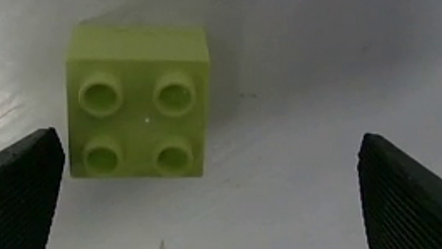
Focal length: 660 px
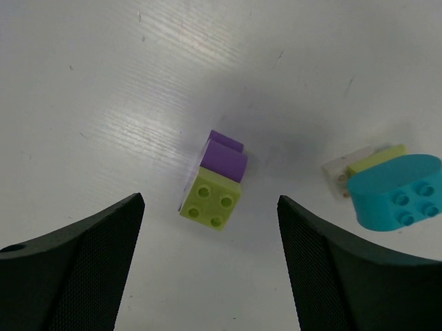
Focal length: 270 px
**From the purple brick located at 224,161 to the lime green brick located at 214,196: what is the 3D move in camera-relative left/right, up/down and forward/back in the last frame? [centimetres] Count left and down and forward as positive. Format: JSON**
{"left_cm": 0.7, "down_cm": 2.3, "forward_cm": -1.6}

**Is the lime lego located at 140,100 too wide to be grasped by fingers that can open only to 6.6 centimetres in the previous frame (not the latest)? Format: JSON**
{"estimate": false}

